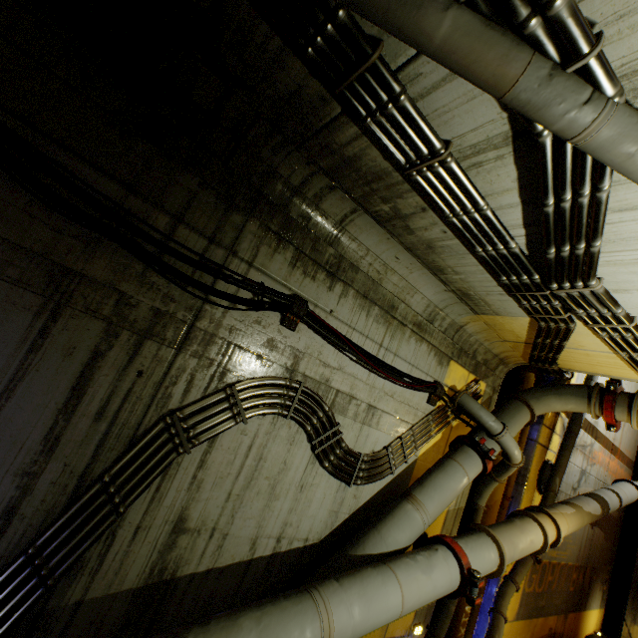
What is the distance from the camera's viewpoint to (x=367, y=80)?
6.88ft

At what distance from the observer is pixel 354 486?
4.46 m

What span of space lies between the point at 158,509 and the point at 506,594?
742 centimetres

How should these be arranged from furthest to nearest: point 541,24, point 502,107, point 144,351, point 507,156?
1. point 144,351
2. point 507,156
3. point 502,107
4. point 541,24

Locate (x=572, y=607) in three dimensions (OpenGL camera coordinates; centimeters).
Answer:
(782, -889, -983)

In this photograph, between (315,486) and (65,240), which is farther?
(315,486)

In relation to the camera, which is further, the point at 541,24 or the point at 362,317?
the point at 362,317

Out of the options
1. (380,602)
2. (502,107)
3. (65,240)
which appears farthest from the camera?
(380,602)

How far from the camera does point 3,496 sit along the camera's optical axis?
2441mm

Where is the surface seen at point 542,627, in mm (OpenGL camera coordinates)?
(6024, -8304, -8586)

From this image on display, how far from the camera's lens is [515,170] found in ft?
7.89

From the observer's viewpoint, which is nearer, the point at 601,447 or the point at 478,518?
the point at 478,518

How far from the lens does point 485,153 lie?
2.37m

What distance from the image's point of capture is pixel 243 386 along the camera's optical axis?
3.37 metres

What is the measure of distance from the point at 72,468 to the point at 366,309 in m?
3.49

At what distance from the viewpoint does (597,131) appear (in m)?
1.68

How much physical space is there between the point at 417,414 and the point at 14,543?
15.6 ft

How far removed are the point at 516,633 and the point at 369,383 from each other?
847cm

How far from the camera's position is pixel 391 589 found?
3258mm

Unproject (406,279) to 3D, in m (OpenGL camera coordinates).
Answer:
(1.26, 0.57, -4.62)

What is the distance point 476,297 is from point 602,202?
8.06ft

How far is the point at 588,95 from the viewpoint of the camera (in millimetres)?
1608

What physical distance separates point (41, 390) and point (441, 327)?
16.6 ft
